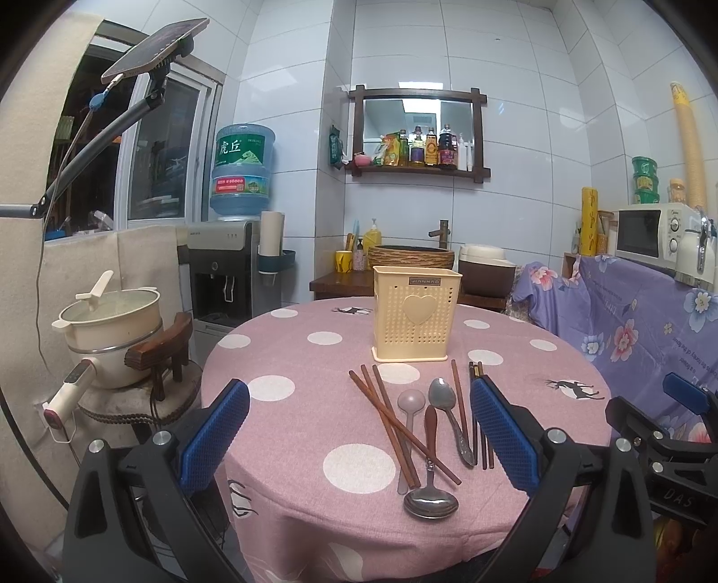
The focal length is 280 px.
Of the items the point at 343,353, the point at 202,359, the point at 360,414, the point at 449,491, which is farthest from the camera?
the point at 202,359

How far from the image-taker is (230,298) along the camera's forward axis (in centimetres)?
99.6

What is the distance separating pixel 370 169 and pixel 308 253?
1.910 feet

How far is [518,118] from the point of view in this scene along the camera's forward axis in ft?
3.61

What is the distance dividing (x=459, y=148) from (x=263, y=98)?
101.8 cm

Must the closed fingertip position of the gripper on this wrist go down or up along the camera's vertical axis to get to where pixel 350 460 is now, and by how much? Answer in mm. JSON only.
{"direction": "down", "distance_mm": 125}

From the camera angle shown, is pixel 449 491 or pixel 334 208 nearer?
pixel 449 491

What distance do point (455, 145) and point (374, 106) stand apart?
0.54 metres

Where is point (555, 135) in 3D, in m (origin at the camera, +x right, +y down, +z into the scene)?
(1.129, -0.952, 1.062)

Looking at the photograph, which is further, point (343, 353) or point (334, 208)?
point (334, 208)

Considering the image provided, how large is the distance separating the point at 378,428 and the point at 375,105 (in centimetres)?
161.4

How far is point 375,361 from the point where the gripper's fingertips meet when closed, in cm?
34.0

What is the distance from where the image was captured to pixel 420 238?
142.2 centimetres

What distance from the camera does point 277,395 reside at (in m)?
0.35

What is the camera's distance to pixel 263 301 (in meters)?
1.09

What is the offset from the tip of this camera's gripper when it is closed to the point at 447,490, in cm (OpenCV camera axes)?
(8.1, 14.0, 7.0)

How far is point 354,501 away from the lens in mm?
192

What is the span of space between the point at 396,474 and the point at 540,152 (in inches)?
65.35

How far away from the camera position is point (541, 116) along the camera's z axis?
1.05 m

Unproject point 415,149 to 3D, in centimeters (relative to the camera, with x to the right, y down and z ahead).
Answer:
(28.3, -77.3, 122.9)

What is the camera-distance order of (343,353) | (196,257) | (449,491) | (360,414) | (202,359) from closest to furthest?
(449,491)
(360,414)
(343,353)
(196,257)
(202,359)

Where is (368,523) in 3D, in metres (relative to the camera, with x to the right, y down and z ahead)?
(0.007, 0.180, 0.169)

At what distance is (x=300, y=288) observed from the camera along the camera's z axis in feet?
3.97

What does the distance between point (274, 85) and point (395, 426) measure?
1.47 meters

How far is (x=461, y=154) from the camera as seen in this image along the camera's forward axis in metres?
1.19

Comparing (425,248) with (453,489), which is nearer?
(453,489)

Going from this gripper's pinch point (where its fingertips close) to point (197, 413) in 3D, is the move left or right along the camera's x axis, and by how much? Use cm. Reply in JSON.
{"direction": "left", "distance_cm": 5.6}
